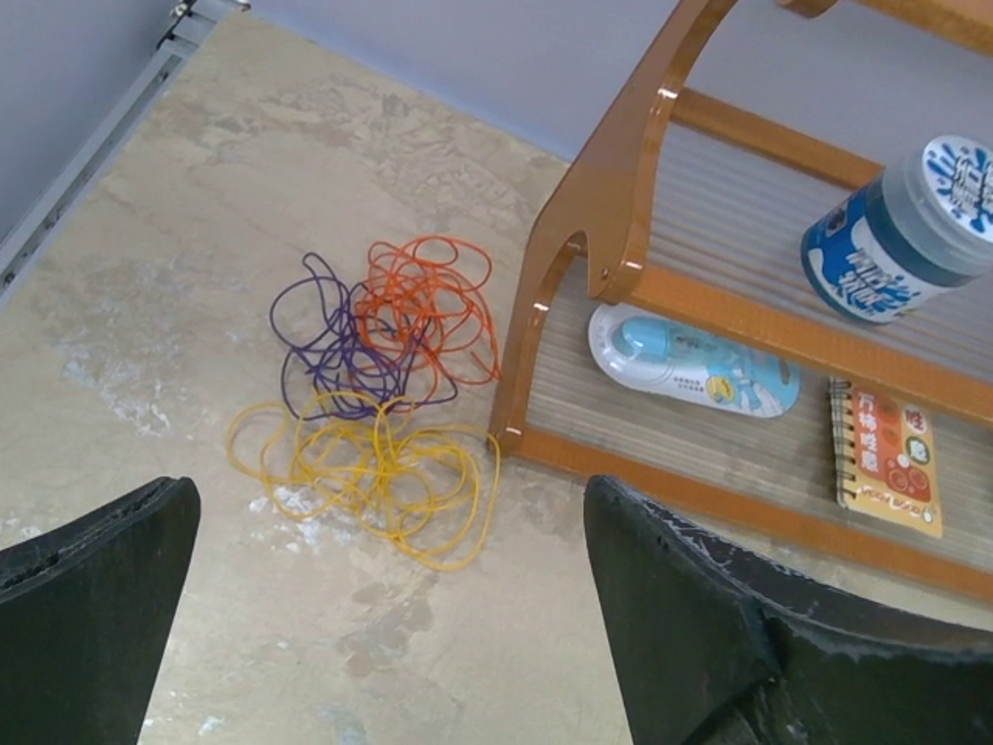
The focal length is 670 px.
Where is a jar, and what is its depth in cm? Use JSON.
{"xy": [941, 221], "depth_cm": 28.1}
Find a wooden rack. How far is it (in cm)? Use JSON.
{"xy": [612, 224], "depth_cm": 32.8}
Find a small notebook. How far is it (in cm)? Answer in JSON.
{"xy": [880, 426], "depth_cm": 47.9}
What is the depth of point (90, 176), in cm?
45.1
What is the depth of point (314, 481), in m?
0.402
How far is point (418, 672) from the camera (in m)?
0.377
